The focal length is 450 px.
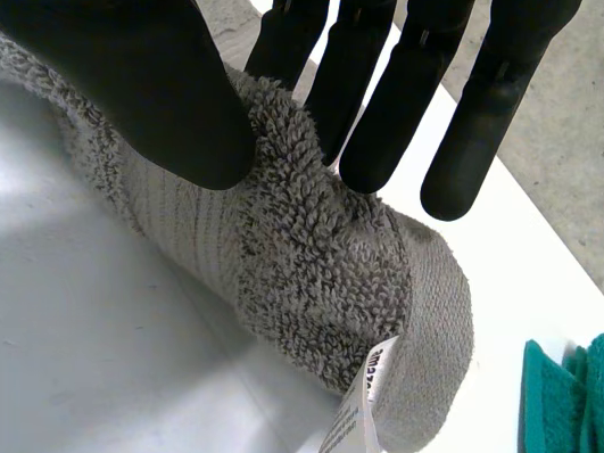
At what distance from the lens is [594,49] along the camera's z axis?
507mm

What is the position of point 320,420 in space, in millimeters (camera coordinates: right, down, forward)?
(7, 71, 168)

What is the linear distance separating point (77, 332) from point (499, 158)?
0.586 m

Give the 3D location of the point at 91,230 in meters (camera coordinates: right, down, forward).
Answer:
(-0.069, 0.001, 0.148)

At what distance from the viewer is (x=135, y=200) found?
0.145m

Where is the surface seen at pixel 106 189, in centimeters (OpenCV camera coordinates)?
(-6.5, -1.2, 15.0)

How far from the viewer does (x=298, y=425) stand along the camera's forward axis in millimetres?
163

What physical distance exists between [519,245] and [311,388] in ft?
1.129

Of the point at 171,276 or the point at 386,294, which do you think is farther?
the point at 171,276

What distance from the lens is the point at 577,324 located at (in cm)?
43.2

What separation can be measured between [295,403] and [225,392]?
2.8cm

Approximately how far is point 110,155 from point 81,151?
0.046ft

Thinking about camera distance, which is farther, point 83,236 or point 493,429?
point 493,429

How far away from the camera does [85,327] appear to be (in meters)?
0.133

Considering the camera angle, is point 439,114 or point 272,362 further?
point 439,114

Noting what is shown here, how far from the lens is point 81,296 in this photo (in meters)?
0.137

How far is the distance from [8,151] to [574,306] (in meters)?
0.504

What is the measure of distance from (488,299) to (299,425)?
0.208 m

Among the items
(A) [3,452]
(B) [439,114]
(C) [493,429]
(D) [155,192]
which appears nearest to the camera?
(A) [3,452]

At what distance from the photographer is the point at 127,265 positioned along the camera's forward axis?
5.92 inches

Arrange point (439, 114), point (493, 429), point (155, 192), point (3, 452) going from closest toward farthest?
1. point (3, 452)
2. point (155, 192)
3. point (493, 429)
4. point (439, 114)

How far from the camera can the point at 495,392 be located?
0.263 meters

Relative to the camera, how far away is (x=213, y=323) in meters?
0.161
